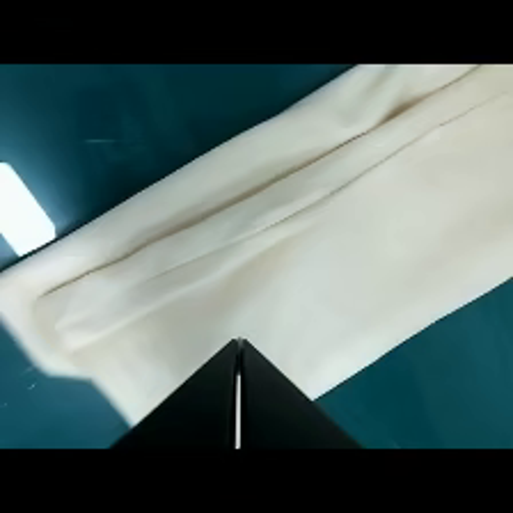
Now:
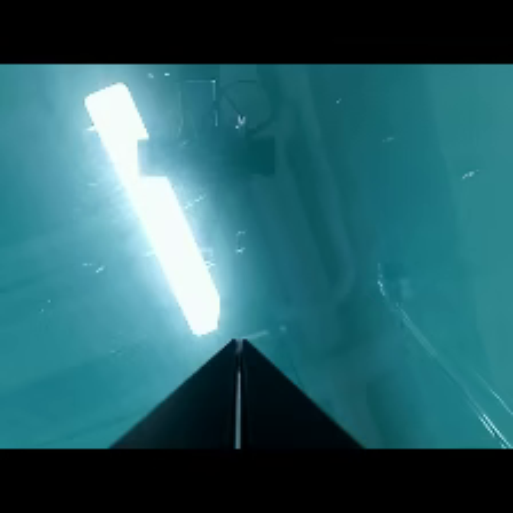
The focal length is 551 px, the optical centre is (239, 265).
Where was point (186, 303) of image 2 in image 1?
out of view
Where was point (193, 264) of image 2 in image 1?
out of view
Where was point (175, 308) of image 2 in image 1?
out of view
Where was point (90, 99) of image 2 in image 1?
out of view
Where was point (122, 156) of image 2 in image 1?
out of view
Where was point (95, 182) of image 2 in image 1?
out of view
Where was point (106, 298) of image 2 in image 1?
out of view
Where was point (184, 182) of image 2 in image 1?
out of view
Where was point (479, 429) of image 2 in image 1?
out of view
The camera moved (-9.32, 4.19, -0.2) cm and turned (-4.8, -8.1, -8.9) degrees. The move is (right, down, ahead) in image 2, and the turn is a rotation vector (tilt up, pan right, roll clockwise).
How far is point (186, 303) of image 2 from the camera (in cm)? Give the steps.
In image 1: out of view, so can't triangulate
Depth ≈ 34.8 cm
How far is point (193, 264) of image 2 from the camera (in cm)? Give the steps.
In image 1: out of view, so can't triangulate
Depth ≈ 33.9 cm
